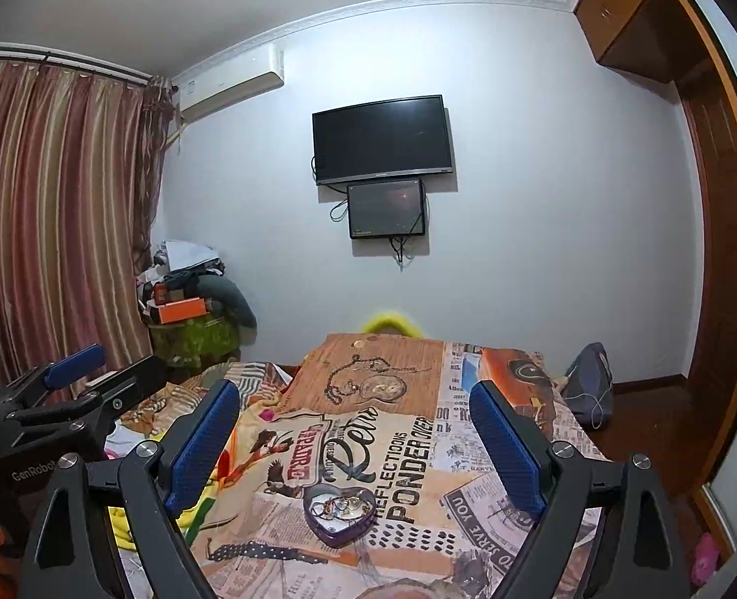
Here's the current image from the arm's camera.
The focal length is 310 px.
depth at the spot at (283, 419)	28.8 inches
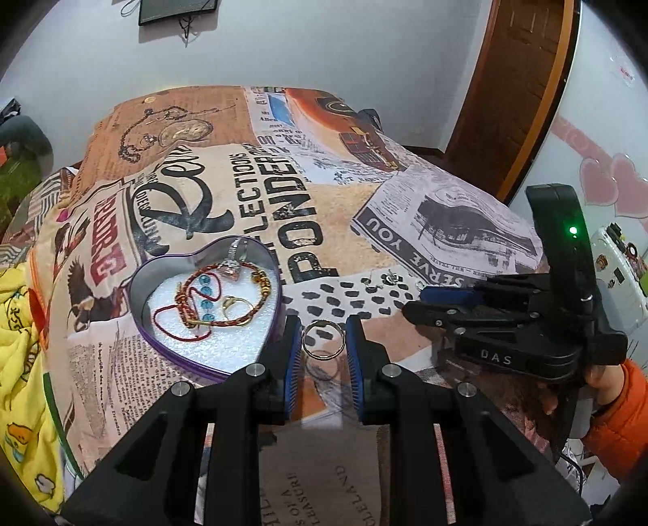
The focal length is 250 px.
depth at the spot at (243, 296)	5.9 inches
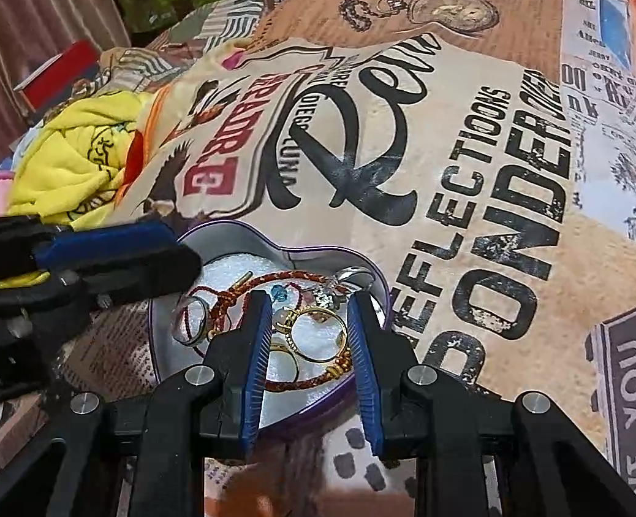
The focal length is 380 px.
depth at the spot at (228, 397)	3.1 inches
